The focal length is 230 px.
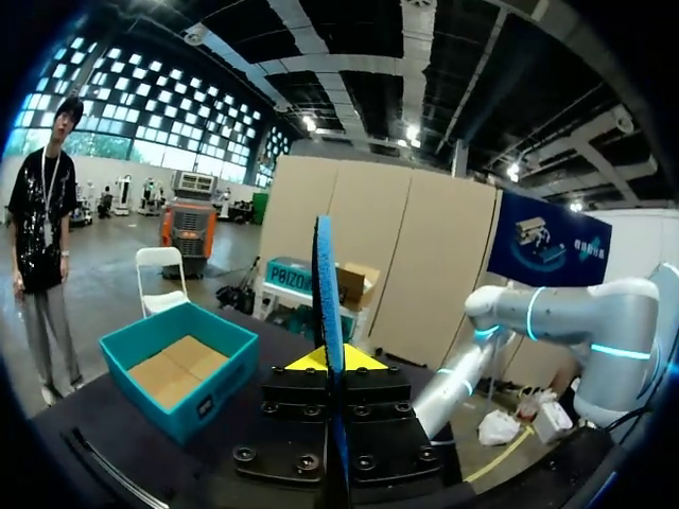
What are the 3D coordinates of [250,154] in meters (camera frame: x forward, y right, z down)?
(7.608, -3.372, -4.125)

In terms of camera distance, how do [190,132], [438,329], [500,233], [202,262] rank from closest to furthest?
[500,233] < [438,329] < [202,262] < [190,132]

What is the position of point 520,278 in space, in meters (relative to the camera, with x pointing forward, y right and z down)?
(1.256, 1.360, 0.137)

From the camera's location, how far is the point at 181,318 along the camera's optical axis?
0.606 metres

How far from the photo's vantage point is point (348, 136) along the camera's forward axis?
7325 mm

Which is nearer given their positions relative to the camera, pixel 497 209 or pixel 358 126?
pixel 497 209

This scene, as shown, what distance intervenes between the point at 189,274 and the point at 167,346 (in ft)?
8.331

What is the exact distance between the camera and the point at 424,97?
174.31 inches

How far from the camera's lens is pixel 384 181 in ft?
6.491

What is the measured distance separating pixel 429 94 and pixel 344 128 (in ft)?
11.634

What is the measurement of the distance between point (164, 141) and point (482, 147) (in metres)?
10.229

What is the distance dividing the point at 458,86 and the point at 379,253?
4.941 m

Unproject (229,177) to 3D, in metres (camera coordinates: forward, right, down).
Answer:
(7.291, -4.015, -3.073)

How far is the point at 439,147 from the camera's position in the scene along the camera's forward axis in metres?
6.439

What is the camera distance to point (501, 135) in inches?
171.90

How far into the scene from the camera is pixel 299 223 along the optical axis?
2.349m

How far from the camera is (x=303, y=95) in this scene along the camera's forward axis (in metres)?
5.904

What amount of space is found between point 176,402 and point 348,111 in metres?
8.020

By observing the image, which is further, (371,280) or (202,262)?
(202,262)

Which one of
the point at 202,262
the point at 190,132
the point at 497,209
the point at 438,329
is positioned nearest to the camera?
the point at 497,209

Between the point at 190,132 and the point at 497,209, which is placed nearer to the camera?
the point at 497,209

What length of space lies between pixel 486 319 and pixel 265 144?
921.6 centimetres

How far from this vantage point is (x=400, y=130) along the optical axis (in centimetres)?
635.3
